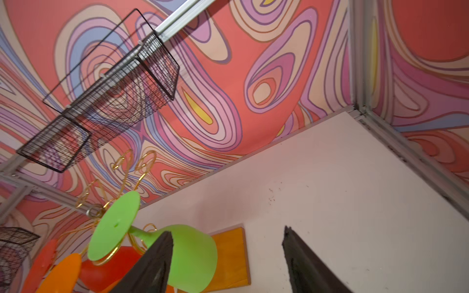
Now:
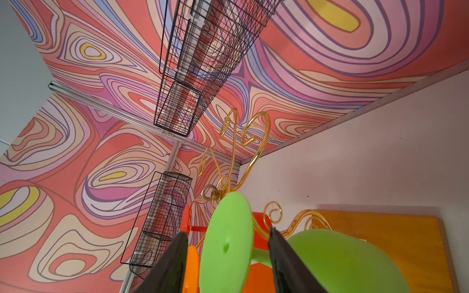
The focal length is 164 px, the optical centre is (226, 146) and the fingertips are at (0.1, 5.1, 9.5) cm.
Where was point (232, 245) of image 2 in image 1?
[121, 223]
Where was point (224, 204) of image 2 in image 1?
[120, 201]
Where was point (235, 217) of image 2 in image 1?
[127, 206]
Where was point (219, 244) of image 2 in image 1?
[111, 224]
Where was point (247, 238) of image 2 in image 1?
[132, 215]
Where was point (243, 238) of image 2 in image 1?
[130, 216]
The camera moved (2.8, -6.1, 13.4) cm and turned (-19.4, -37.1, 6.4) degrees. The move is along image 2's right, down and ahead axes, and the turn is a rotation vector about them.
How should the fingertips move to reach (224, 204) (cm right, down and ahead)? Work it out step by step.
Match in image 1: (120, 201)
Lens distortion: small
Without the rotation = (120, 201) rotated by (19.4, 37.1, -6.4) degrees = (243, 142)
Shift in y = 142 − 204 = -62 px
Pixels from centre = 142 − 146 = -4 px
Depth = (focal length × move down − pixels from centre × move ahead) / shift = (164 × (-6.1) − (-4) × 13.4) / (-62) = (-1000.4 − (-53.6)) / (-62) = -946.8 / (-62) = 15.3 cm
Right of the camera ≈ -0.2 cm
Down from the camera ≈ 5.1 cm
From the fingertips = (right, down, depth) − fingertips = (-0.2, 5.1, 15.3) − (0.1, 5.1, 9.5) = (-0.3, 0.0, 5.8) cm
Would the fingertips close on that exact spot? no
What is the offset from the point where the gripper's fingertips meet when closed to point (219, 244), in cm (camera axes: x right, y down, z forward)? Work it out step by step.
Match in image 1: (111, 224)
Lens distortion: small
Without the rotation = (111, 224) rotated by (19.4, 37.1, -6.4) degrees = (240, 159)
Shift in y = 159 − 244 = -85 px
Pixels from centre = 159 − 146 = 13 px
Depth = (focal length × move down − pixels from centre × move ahead) / shift = (164 × (-6.1) − 13 × 13.4) / (-85) = (-1000.4 − 174.2) / (-85) = -1174.6 / (-85) = 13.8 cm
Right of the camera ≈ -0.6 cm
Down from the camera ≈ 7.7 cm
From the fingertips = (right, down, depth) − fingertips = (-0.6, 7.7, 13.8) − (0.1, 5.1, 9.5) = (-0.7, 2.6, 4.3) cm
Would the fingertips close on that exact spot? no
